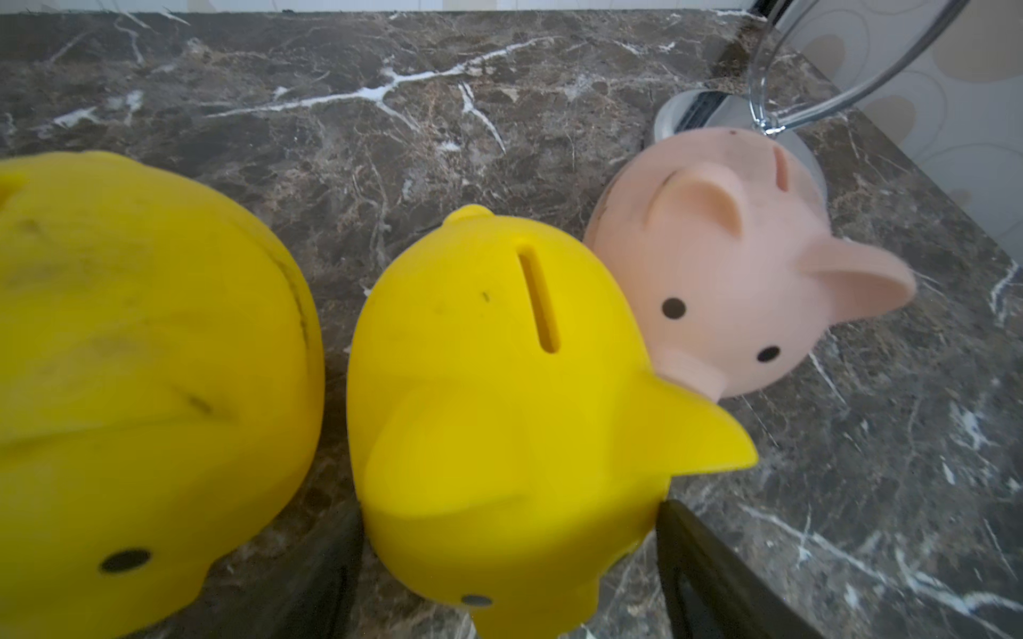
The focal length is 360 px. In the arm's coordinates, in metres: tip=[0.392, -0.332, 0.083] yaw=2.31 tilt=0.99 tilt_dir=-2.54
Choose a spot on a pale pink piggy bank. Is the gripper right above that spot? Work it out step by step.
Pale pink piggy bank: at (708, 234)
Where the gripper would land: (507, 521)
Gap right in the picture ≈ 0.062 m
Gap up in the picture ≈ 0.079 m
Picture right, in the arm's axes = (cos(yaw), sin(yaw)) = (cos(2.31), sin(2.31)) = (-0.674, 0.739)
Picture up, in the arm's axes = (-sin(yaw), cos(yaw)) = (-0.739, -0.674)
Move = gap right × picture right + gap up × picture up = 0.062 × (-0.674, 0.739) + 0.079 × (-0.739, -0.674) = (-0.100, -0.007) m
Goal = tip + move = (0.392, -0.332) + (-0.100, -0.007) = (0.292, -0.339) m
Length of the move = √((-0.100)² + (-0.007)²) = 0.100 m
Lined up (within 0.02 m)? 0.100 ≥ 0.02, so no
